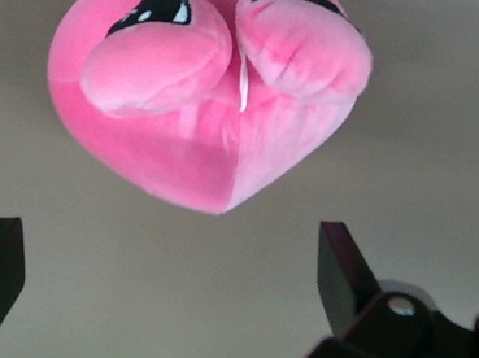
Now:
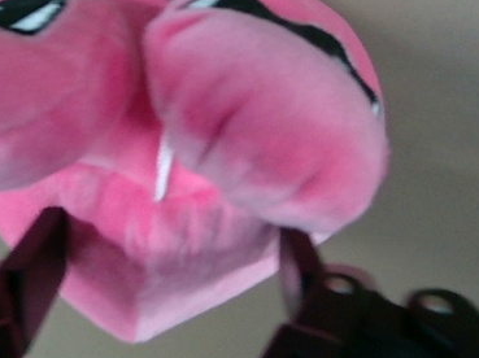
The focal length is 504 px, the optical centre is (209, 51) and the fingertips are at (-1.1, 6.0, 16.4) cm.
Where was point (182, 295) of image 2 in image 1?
[260, 169]
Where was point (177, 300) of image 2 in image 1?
[256, 172]
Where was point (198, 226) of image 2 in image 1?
[266, 122]
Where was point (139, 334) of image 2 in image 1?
[231, 201]
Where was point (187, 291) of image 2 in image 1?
[262, 166]
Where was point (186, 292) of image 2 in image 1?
[262, 167]
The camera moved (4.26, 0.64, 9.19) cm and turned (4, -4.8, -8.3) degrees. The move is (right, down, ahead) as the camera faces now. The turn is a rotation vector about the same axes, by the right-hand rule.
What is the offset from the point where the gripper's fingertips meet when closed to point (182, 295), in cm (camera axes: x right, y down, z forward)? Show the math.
In image 1: (260, 169)
Lens distortion: small
With the camera's turn undone = (260, 169) rotated by (-4, 4.8, 8.3) degrees = (284, 218)
Parallax in x = 284 − 182 = 102 px
Pixels from centre = 284 − 209 = 75 px
Depth = (focal length × move right − pixels from centre × move ahead) ÷ parallax = (504 × 4.26 − 75 × 9.19) ÷ 102 = (2147.04 − 689.25) ÷ 102 = 1457.79 ÷ 102 = 14.3 cm
Right of the camera = (x − centre x) × depth ÷ focal length = (182 − 209) × 14.3 ÷ 504 = -0.8 cm
Down from the camera = (y − centre y) × depth ÷ focal length = (295 − 51) × 14.3 ÷ 504 = 6.9 cm
From the fingertips = (right, down, depth) − fingertips = (-0.8, 6.9, 14.3) − (-1.1, 6.0, 16.4) = (0.3, 0.9, -2.1) cm
Between the fingers? yes
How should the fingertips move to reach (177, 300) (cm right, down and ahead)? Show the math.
In image 1: (256, 172)
Lens distortion: small
With the camera's turn undone = (256, 172) rotated by (-4, 4.8, 8.3) degrees = (279, 220)
Parallax in x = 279 − 177 = 102 px
Pixels from centre = 279 − 209 = 70 px
Depth = (focal length × move right − pixels from centre × move ahead) ÷ parallax = (504 × 4.26 − 70 × 9.19) ÷ 102 = (2147.04 − 643.3) ÷ 102 = 1503.74 ÷ 102 = 14.7 cm
Right of the camera = (x − centre x) × depth ÷ focal length = (177 − 209) × 14.7 ÷ 504 = -0.9 cm
Down from the camera = (y − centre y) × depth ÷ focal length = (300 − 51) × 14.7 ÷ 504 = 7.3 cm
From the fingertips = (right, down, depth) − fingertips = (-0.9, 7.3, 14.7) − (-1.1, 6.0, 16.4) = (0.2, 1.3, -1.7) cm
Between the fingers? maybe
